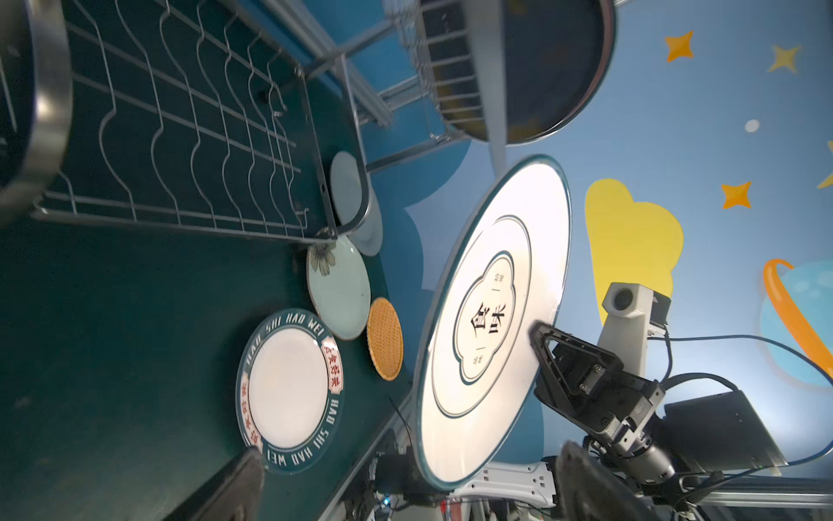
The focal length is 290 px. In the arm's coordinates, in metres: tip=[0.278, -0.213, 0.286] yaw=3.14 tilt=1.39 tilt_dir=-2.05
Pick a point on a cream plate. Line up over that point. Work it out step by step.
Cream plate: pixel (501, 283)
Going straight down, the gripper lands at: (12, 472)
Error right in the image ≈ 0.081 m
Error up in the image ≈ 0.102 m
Image right, in the arm's axes = (cos(yaw), sin(yaw)) = (cos(3.14), sin(3.14)) = (-1.000, 0.002)
Image up, in the arm's axes = (-sin(yaw), cos(yaw)) = (-0.002, -1.000)
Move = error right * image right + error up * image up = 0.081 * (-1.000, 0.002) + 0.102 * (-0.002, -1.000) = (-0.081, -0.102) m
New position = tip + move = (0.278, -0.213) + (-0.081, -0.102) = (0.197, -0.315) m
Length of the move = sqrt((-0.081)^2 + (-0.102)^2) = 0.130 m
Already lined up (within 0.02 m)? 0.130 >= 0.02, so no
